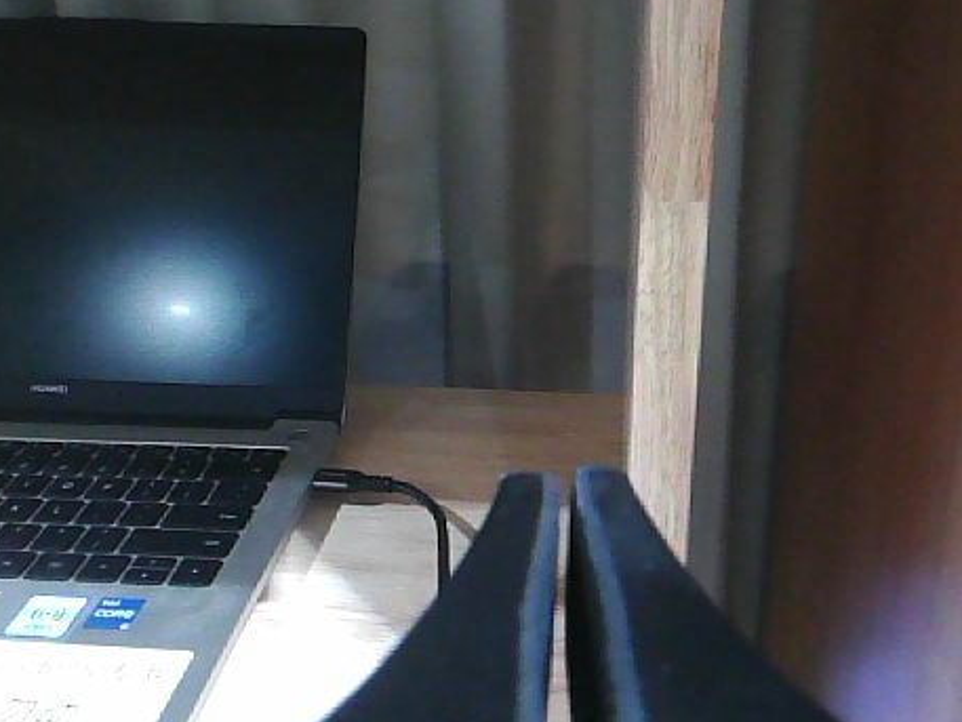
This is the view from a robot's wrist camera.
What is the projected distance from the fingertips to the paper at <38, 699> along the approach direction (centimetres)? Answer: approx. 18.2 cm
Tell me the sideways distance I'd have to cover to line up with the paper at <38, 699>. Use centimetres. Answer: left 17.3 cm
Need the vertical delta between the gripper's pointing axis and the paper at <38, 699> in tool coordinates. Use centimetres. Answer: down 18.8 cm
